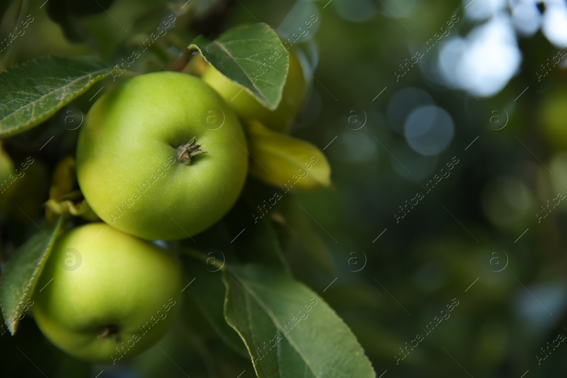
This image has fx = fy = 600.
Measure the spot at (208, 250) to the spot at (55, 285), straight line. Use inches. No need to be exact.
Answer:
3 in.
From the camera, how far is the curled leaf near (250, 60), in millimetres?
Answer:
239 mm.
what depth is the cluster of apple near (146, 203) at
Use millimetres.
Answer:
239 mm.
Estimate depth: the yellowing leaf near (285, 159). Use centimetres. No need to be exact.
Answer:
28 cm.
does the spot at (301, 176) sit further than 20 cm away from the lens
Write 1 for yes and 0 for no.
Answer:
1
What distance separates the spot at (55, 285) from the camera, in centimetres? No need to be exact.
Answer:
25 cm.
